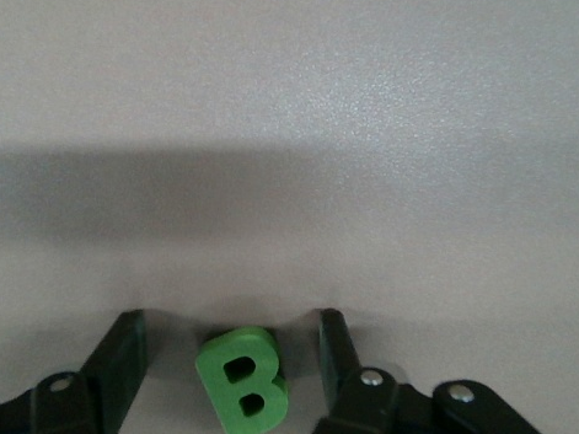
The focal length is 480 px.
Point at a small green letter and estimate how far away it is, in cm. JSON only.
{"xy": [237, 364], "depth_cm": 14.8}
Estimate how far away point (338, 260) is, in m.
0.15
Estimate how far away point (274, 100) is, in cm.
15.2
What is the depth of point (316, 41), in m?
0.15
